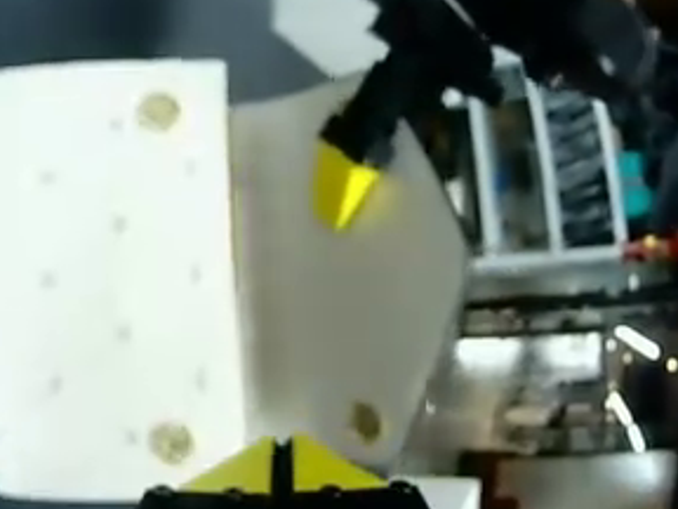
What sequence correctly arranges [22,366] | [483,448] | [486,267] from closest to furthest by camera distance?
[22,366] < [486,267] < [483,448]

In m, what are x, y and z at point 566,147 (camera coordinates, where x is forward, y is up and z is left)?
(2.431, 0.558, -1.221)

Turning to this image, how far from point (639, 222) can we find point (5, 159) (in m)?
2.633

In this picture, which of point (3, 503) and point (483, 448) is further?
point (483, 448)

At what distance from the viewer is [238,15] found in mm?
452

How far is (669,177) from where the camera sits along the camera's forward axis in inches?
81.14

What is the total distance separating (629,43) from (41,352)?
27.7 centimetres

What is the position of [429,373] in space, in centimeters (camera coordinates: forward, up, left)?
(21.4, -5.2, -4.0)

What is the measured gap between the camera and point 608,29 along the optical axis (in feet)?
0.523

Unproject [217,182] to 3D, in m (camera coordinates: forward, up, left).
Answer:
(0.233, 0.034, 0.058)

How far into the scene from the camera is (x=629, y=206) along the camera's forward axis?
7.342 ft

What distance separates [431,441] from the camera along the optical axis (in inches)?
157.45

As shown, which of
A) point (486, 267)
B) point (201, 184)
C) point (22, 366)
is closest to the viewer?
point (22, 366)

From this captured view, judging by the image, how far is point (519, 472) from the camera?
151.18 inches

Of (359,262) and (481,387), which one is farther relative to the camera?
(481,387)

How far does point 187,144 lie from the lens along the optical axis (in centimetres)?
22.9

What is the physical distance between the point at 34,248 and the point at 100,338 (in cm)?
5.1

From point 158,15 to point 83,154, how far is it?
199mm

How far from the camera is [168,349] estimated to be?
0.705 feet

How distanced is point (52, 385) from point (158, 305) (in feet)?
0.204

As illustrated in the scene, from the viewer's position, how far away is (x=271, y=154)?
264 mm

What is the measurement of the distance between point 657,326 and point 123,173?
429.3 centimetres

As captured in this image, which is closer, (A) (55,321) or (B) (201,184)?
(A) (55,321)
